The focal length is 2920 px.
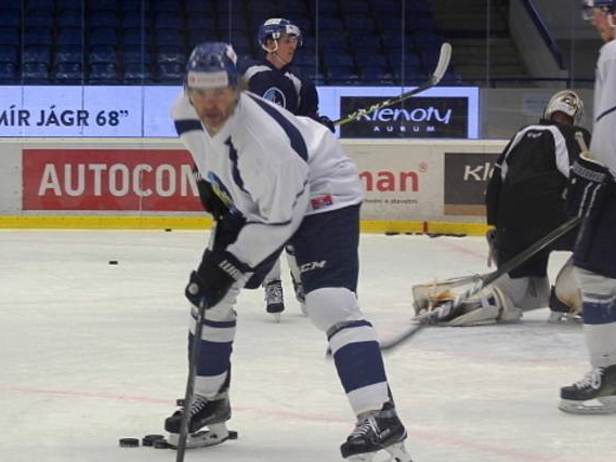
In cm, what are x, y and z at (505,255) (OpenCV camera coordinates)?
(76, 10, 1123)

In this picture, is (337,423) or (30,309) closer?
(337,423)

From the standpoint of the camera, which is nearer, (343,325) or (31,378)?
(343,325)

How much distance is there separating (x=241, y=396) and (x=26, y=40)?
13.4 m

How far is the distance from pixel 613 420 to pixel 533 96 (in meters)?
12.9

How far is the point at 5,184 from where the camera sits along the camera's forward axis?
66.2ft

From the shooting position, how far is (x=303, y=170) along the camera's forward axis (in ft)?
19.2

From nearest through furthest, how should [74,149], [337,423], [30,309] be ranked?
1. [337,423]
2. [30,309]
3. [74,149]

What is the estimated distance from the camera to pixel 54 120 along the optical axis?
20087 millimetres

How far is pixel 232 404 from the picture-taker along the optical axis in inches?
307

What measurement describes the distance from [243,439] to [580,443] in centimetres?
79

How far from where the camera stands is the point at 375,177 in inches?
792

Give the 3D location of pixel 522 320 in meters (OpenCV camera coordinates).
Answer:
(0.83, 0.35, 11.34)

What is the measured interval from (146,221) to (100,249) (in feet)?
9.16

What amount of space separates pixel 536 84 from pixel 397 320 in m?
9.04

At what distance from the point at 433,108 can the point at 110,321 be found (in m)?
9.17

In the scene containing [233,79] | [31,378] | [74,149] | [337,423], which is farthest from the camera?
[74,149]

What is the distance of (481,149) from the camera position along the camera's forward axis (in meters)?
19.8

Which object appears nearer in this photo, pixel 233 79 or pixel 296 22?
pixel 233 79

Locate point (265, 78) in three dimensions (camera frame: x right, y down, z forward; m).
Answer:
(-0.16, -0.58, 11.12)

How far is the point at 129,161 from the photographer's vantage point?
2012 centimetres

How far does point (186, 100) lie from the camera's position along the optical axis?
6.06 m

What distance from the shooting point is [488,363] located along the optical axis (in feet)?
30.4
